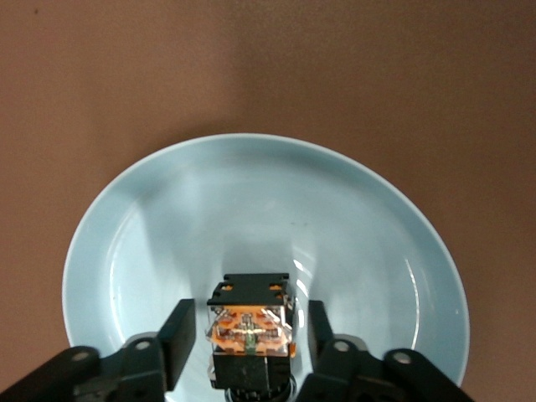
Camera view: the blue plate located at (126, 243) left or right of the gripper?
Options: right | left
left

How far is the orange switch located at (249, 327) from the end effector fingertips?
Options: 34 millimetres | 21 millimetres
34 millimetres

